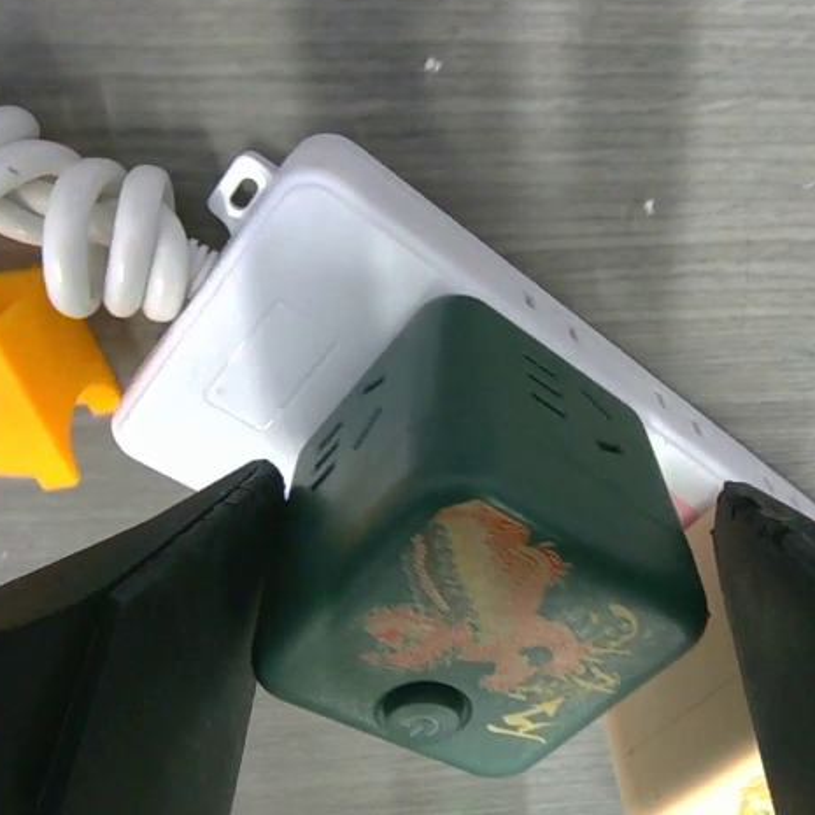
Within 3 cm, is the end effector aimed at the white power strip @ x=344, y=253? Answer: No.
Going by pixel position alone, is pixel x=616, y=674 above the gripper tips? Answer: No.
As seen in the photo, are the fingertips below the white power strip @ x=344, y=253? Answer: Yes.
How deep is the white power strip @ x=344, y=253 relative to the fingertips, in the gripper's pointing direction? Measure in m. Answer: The white power strip @ x=344, y=253: 0.027 m.
